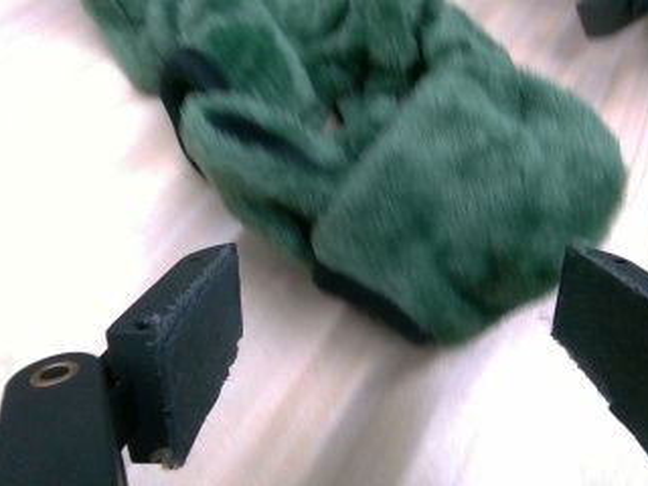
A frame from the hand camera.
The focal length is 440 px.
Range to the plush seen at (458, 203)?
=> 11.5 cm
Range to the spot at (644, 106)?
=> 21.4 cm
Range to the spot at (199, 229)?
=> 16.4 cm
